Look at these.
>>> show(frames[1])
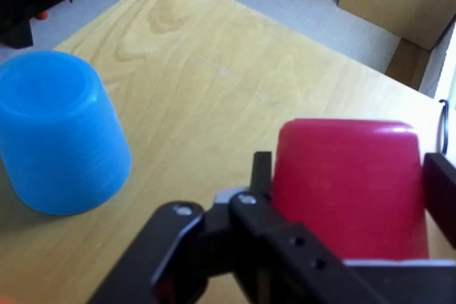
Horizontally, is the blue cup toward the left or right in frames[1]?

left

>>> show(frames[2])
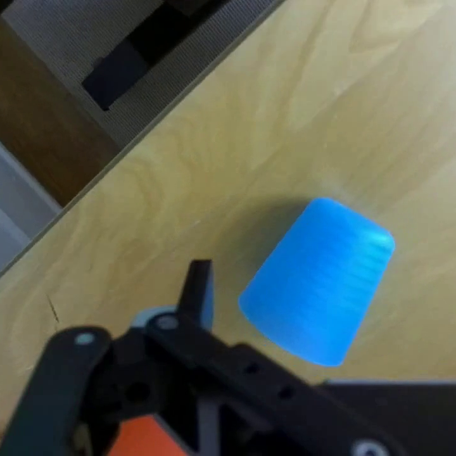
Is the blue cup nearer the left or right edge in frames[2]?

right

